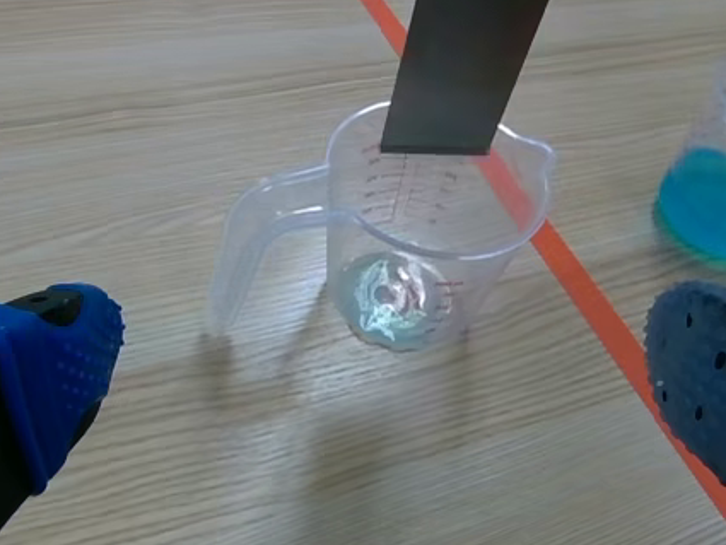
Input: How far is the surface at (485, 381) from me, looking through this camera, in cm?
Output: 31.9 cm
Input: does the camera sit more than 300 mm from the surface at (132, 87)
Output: yep
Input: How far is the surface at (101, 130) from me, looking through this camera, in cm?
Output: 38.0 cm
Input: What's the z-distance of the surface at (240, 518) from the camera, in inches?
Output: 10.2 in
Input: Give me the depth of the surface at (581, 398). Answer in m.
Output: 0.322 m
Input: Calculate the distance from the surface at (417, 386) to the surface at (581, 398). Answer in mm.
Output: 80 mm
